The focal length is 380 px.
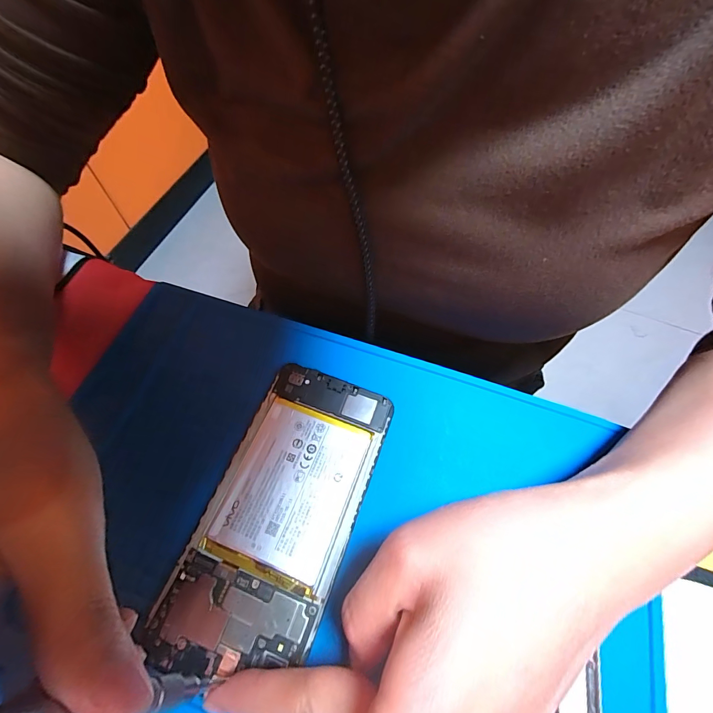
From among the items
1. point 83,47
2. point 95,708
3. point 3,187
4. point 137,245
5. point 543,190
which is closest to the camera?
point 95,708

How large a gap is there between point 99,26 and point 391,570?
275mm

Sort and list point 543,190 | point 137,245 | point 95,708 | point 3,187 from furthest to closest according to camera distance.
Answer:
point 137,245 → point 3,187 → point 543,190 → point 95,708

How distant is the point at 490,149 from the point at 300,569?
19.8 centimetres

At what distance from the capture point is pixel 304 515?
0.607ft

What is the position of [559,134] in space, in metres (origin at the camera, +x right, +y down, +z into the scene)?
(0.073, -0.080, 0.136)

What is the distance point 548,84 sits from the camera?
130mm

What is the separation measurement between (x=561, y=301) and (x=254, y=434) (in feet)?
0.552

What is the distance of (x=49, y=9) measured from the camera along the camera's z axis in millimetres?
176

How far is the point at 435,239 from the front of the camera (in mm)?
175

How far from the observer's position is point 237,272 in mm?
1272

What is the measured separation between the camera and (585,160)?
0.134 m

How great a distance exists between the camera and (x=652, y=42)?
0.376 ft

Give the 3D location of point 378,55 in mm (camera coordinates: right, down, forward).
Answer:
(8, -106, 133)

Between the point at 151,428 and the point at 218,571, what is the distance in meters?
0.083

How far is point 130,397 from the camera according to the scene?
21.5 centimetres

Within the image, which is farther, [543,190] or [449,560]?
[543,190]

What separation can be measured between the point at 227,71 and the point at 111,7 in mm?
71

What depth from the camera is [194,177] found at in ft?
4.168

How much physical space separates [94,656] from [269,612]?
0.258ft

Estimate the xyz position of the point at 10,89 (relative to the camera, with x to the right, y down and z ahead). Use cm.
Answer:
(-18.3, -14.1, 19.9)

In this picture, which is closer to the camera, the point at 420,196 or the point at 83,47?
the point at 420,196

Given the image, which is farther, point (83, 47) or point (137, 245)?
point (137, 245)
